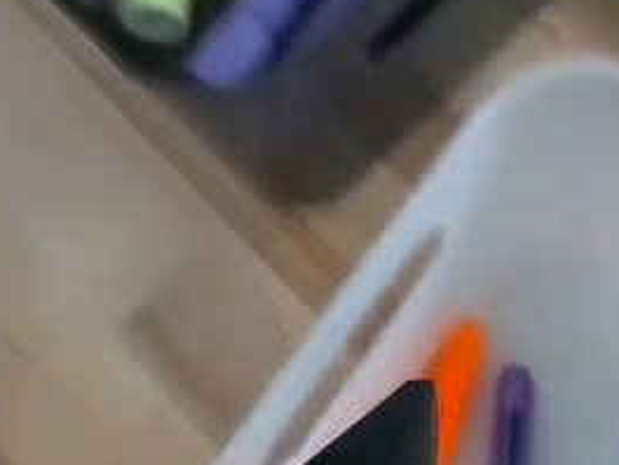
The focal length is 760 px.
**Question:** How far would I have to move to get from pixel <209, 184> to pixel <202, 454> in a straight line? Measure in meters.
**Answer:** approximately 0.077 m

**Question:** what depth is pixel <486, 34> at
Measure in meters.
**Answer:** approximately 0.230 m

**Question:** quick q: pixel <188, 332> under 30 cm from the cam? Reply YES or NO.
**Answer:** YES

